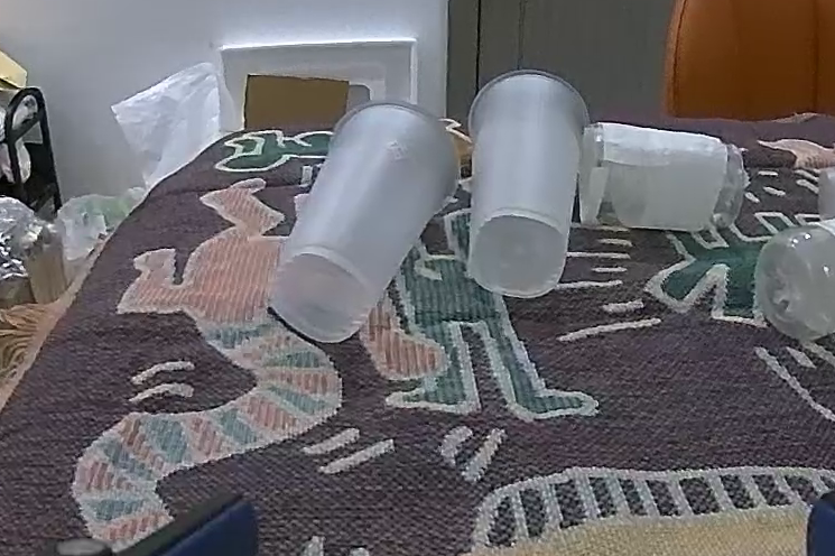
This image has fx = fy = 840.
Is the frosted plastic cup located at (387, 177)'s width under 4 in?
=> Yep
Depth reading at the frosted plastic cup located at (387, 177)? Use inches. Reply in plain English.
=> I'd say 17 in.
